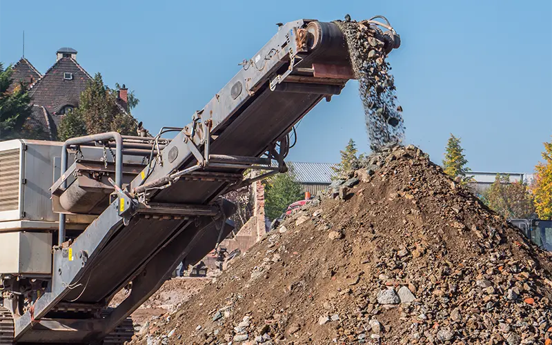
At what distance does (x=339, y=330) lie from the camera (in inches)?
628

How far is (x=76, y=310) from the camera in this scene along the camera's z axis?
20.7 meters

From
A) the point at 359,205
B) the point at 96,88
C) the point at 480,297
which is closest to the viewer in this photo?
the point at 480,297

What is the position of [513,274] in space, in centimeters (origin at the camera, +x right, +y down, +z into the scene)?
(239, 103, 1697)

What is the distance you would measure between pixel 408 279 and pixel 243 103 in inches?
96.3

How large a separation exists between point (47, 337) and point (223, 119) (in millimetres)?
5675

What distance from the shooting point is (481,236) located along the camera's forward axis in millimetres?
17906

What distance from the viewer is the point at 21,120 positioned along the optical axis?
69937 millimetres

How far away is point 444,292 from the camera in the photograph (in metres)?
16.2

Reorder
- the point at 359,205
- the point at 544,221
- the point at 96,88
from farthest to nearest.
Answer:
the point at 96,88 > the point at 544,221 > the point at 359,205

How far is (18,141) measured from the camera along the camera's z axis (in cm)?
1995

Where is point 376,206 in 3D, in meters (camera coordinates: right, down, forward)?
(1.12, 0.38, 18.77)

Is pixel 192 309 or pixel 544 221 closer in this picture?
pixel 192 309

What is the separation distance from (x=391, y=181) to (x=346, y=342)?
13.0 feet

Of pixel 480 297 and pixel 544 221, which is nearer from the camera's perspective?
pixel 480 297

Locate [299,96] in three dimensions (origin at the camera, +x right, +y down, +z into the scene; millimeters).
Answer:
(226, -716, 15953)

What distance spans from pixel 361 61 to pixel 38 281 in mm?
6636

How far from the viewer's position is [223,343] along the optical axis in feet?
56.6

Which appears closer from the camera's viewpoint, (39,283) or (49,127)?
(39,283)

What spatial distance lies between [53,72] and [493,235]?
62.4 m

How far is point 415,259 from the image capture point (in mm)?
17078

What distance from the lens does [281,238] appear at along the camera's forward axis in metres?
20.3

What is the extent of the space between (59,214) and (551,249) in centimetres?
2298
